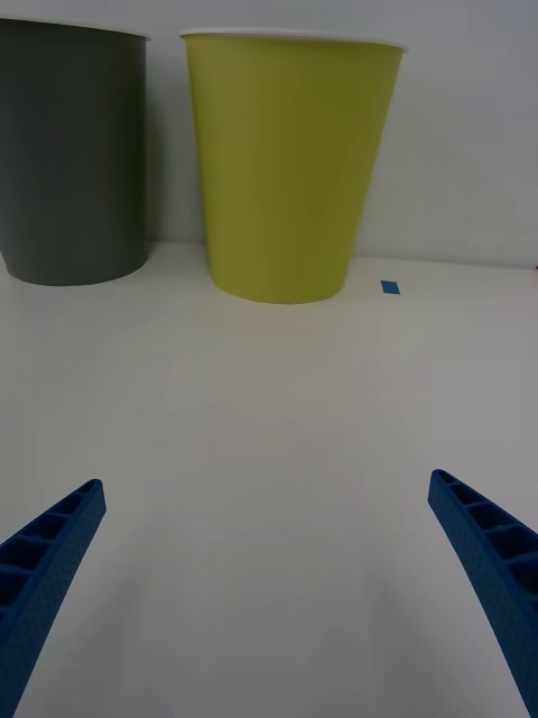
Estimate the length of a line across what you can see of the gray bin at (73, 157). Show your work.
True size ≈ 22.8 cm
Opposite edges: (73, 26), (73, 285)
Size in the image = 285 - 26 = 259 px
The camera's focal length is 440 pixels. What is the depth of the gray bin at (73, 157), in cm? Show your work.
Distance = focal length × true size / size in the image = 440 × 22.8 / 259 = 38.7 cm
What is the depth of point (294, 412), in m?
0.310
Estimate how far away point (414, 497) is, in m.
0.251
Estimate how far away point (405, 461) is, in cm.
27.5
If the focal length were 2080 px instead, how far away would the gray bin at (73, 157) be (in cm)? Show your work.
Distance = focal length × true size / size in the image = 2080 × 22.8 / 259 = 183.1 cm
